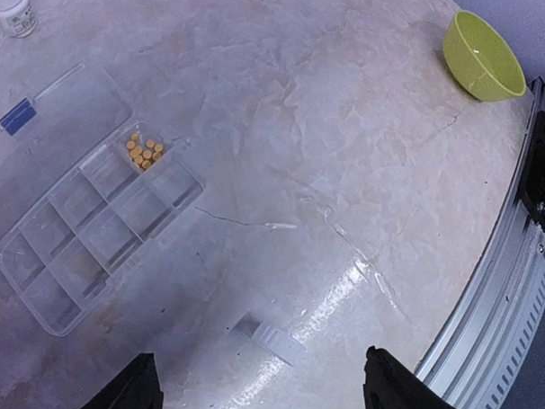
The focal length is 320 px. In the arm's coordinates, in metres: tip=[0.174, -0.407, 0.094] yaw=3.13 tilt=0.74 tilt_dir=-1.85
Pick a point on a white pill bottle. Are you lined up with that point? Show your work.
White pill bottle: pixel (16, 15)
Where the gripper would land if lowered straight down: (226, 336)
Gap right in the picture ≈ -0.177 m
Gap up in the picture ≈ 0.219 m
Picture right, in the arm's axes = (cos(yaw), sin(yaw)) = (cos(3.13), sin(3.13)) = (-1.000, 0.012)
Picture up, in the arm's axes = (-sin(yaw), cos(yaw)) = (-0.012, -1.000)
Move = gap right × picture right + gap up × picture up = -0.177 × (-1.000, 0.012) + 0.219 × (-0.012, -1.000) = (0.174, -0.221) m
Target = tip + move = (0.174, -0.407) + (0.174, -0.221) = (0.348, -0.628) m
Length of the move = √(0.174² + (-0.221)²) = 0.281 m
Lined up (within 0.02 m)? 0.281 ≥ 0.02, so no
